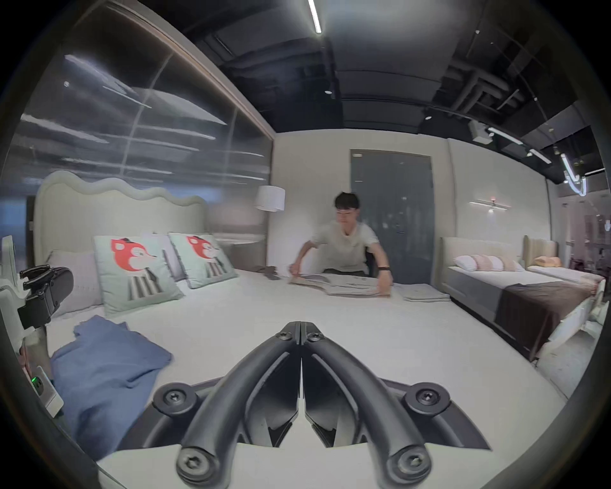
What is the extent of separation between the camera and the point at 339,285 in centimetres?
112.4

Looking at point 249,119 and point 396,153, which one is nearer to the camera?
point 249,119

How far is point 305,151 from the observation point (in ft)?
9.396

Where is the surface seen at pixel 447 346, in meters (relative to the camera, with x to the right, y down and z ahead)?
(0.463, 0.328, 0.407)

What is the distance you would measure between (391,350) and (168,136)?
1948mm

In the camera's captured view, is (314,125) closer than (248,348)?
No

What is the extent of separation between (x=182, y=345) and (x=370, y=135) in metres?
3.413

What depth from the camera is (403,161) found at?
98.41 inches

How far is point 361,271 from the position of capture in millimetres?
1573

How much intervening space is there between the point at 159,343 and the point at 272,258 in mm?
2632

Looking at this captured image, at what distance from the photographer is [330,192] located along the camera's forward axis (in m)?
2.796

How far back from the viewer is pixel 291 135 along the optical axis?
9.557ft

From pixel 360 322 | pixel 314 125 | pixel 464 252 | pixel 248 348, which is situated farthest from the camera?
pixel 314 125

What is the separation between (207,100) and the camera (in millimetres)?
1335

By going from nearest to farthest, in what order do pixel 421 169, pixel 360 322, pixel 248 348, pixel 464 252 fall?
1. pixel 248 348
2. pixel 360 322
3. pixel 464 252
4. pixel 421 169

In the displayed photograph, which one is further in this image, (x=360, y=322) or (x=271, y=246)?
(x=271, y=246)

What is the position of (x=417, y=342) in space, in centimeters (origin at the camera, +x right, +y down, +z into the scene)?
(36.9, 32.0, 46.8)

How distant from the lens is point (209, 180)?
1.634m

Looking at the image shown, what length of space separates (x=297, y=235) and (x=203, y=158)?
5.980 ft

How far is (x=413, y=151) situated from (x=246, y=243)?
10.072ft

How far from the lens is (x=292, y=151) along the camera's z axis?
9.563 feet

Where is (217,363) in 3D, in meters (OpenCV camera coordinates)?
(-0.225, 0.300, 0.363)

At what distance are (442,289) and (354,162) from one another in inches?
96.20
